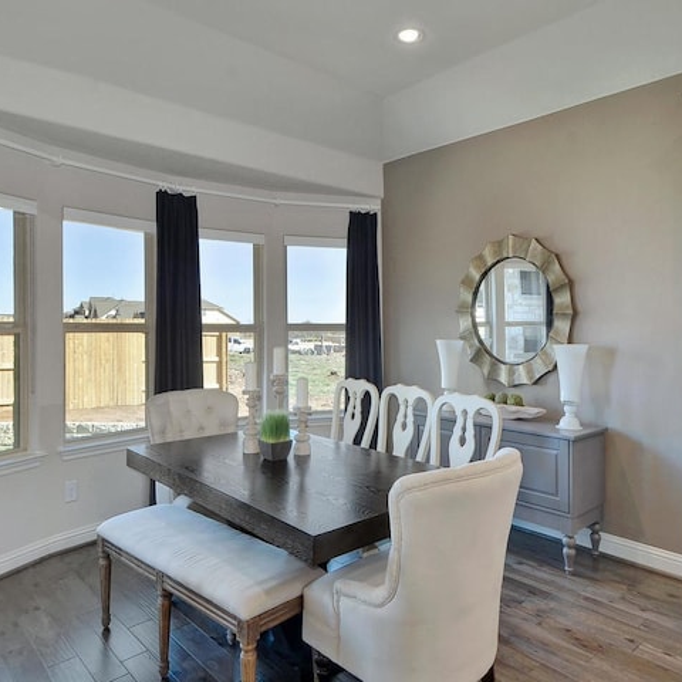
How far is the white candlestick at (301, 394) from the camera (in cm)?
269.7
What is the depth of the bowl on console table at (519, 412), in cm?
360.9
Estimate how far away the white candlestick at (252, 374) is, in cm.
277.5
